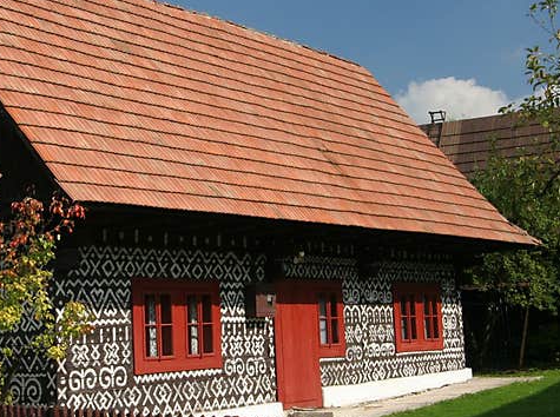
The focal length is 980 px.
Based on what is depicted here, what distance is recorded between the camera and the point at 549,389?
17004 mm

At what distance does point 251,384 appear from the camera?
14.3 metres

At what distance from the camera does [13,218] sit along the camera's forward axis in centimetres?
1096

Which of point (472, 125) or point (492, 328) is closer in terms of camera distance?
point (492, 328)

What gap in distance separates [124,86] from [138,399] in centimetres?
462

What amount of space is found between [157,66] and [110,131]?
10.6 feet

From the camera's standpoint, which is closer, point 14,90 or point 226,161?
point 14,90

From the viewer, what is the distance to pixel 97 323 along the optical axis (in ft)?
39.2

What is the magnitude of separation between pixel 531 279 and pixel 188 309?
11132 millimetres

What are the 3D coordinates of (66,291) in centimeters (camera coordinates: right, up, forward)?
(-256, -100, 1162)

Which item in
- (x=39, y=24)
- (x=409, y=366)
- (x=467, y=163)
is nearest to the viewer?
(x=39, y=24)

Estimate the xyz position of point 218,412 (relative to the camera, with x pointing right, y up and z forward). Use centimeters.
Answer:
(-86, -287, 1367)

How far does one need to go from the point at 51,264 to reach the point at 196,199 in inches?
81.4

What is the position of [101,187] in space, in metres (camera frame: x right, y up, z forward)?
(-2.06, 0.24, 11.23)

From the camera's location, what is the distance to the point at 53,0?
1521 centimetres

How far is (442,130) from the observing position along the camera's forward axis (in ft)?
116

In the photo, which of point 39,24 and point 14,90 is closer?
point 14,90

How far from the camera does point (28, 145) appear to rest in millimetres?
11020

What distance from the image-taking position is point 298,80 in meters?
20.0

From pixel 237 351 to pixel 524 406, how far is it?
166 inches

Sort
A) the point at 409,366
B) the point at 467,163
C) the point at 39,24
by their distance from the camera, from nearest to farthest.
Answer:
the point at 39,24 → the point at 409,366 → the point at 467,163

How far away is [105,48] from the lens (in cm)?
1496

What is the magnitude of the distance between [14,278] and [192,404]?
4.66 metres
